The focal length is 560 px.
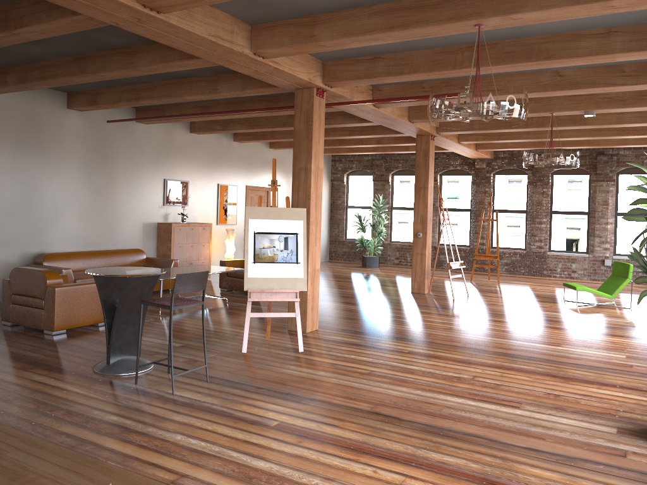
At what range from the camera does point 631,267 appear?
9.78 m

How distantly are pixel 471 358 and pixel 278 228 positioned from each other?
8.36 feet

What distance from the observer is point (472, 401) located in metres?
4.64

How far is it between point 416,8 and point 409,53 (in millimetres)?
1600

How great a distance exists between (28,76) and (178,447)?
5970 millimetres

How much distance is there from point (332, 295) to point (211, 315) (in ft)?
9.57

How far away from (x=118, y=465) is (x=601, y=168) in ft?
43.4

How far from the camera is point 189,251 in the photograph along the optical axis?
1147cm

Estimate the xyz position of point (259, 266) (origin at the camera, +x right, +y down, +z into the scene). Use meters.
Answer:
(-0.71, 0.55, 6.19)

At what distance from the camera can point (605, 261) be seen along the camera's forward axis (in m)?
13.6

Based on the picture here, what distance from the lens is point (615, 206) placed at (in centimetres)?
1366

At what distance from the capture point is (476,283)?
12770 millimetres

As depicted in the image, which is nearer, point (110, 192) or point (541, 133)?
point (110, 192)

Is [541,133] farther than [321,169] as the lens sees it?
Yes

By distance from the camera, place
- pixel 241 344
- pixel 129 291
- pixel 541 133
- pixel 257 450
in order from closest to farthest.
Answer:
1. pixel 257 450
2. pixel 129 291
3. pixel 241 344
4. pixel 541 133

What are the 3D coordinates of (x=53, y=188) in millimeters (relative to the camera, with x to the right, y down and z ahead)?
(-4450, -464, 9222)

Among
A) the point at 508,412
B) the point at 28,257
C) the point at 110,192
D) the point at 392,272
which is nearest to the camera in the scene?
the point at 508,412

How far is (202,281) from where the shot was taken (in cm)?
486

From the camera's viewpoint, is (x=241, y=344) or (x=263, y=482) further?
(x=241, y=344)

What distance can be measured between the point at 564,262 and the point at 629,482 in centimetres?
1162

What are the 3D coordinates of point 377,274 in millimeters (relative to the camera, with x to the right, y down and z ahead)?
(1360, 1455, 14094)

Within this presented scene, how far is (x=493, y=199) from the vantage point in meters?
15.1

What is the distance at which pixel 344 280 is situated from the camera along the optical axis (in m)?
12.7
